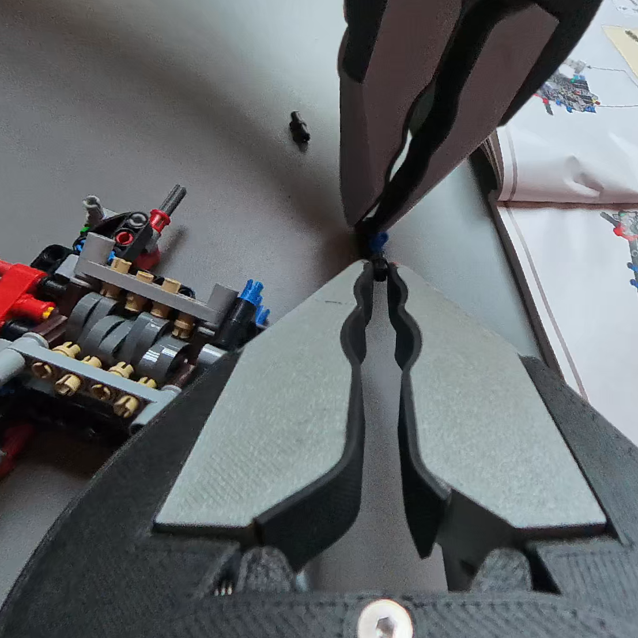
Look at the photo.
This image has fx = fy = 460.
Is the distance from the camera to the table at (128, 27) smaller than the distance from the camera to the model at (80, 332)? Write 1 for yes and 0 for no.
0

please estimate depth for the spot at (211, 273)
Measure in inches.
7.5 inches or so.

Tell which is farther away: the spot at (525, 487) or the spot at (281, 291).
The spot at (281, 291) is farther.

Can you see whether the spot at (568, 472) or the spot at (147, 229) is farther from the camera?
The spot at (147, 229) is farther.

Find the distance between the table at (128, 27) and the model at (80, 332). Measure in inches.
It comes to 7.3 inches.

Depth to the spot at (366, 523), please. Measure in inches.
Maybe 6.0 inches.

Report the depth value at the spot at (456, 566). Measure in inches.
Roughly 5.6 inches from the viewpoint.

